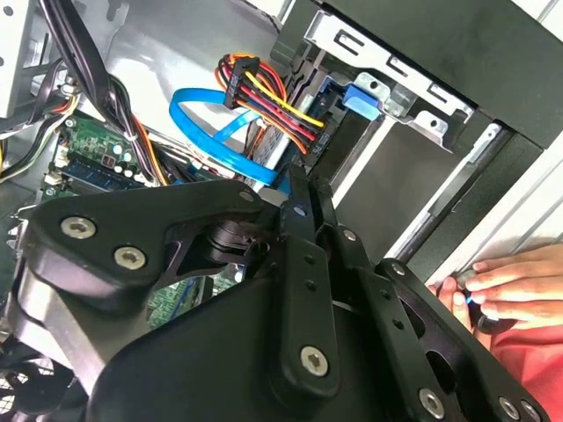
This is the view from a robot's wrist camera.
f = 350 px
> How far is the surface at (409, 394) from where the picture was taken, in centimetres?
6.4 centimeters
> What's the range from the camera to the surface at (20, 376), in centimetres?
32.5 centimeters
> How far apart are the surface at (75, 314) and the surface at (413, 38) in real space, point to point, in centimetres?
14.3 centimeters
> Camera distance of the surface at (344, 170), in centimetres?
18.1 centimeters
